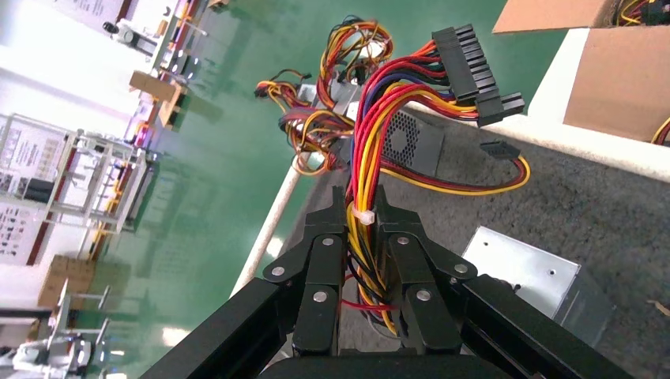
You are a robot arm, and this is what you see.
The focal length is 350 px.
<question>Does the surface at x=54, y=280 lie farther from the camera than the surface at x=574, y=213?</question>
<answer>Yes</answer>
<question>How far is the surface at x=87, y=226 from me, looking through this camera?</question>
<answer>6.4 m</answer>
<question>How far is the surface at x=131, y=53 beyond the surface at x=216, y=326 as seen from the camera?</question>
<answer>6.3 m</answer>
